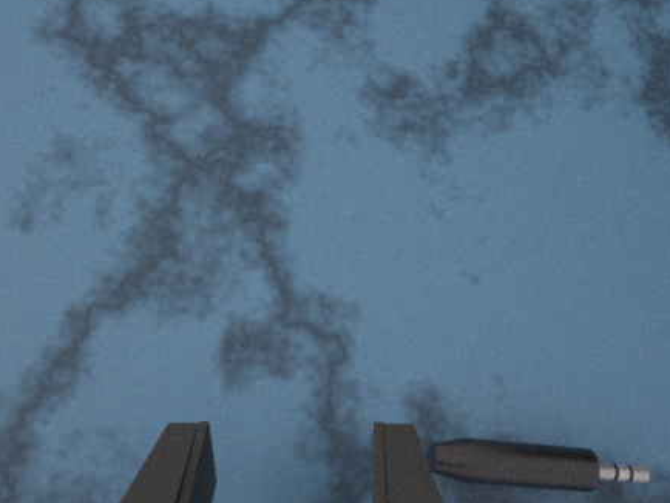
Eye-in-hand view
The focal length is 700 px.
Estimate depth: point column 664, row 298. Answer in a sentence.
Seen from the camera, point column 664, row 298 lies at a depth of 17.0 cm.

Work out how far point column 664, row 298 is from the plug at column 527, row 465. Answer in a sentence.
The 3D distance between point column 664, row 298 and the plug at column 527, row 465 comes to 5.8 cm.

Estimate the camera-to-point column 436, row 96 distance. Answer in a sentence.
Point column 436, row 96 is at a depth of 17.3 cm.

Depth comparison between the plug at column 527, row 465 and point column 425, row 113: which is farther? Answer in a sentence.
Between the plug at column 527, row 465 and point column 425, row 113, the more distant from the lens is point column 425, row 113.

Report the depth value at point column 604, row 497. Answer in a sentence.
Along the camera's viewing axis, point column 604, row 497 is 15.6 cm out.

